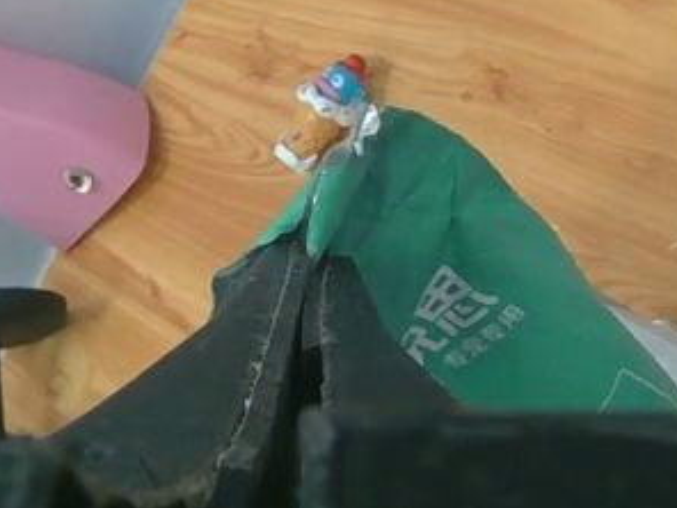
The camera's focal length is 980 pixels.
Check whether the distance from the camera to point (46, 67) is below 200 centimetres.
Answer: Yes.
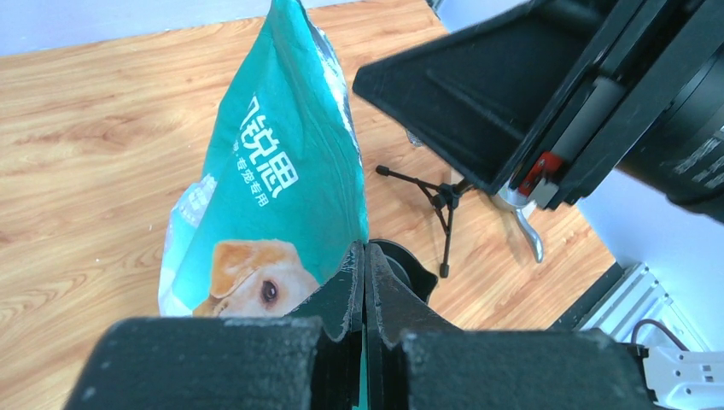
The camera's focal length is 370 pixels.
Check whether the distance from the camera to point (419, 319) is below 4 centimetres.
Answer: No.
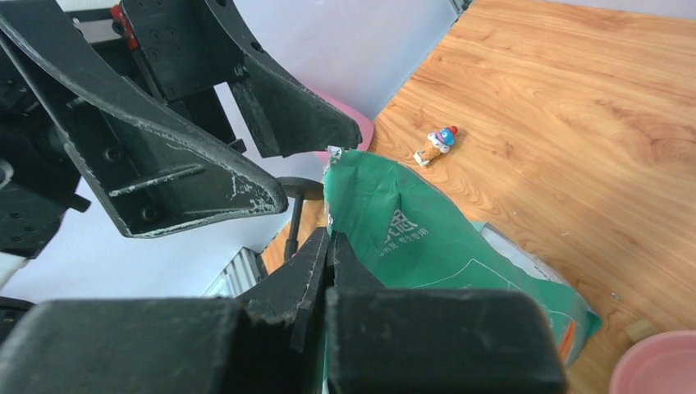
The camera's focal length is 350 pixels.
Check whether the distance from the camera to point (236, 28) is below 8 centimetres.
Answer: No.
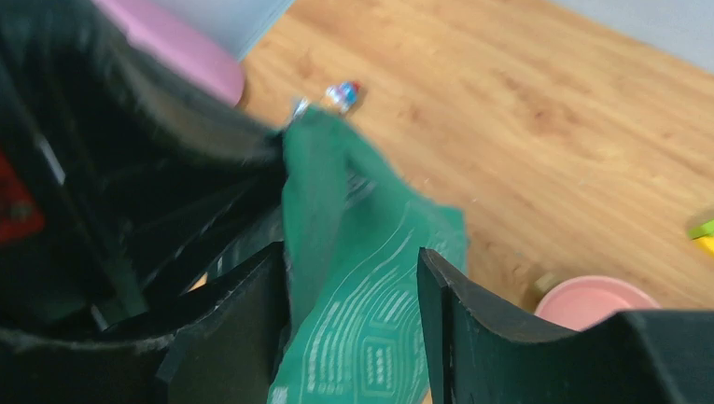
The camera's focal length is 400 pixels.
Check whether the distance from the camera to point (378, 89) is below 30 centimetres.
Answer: No.
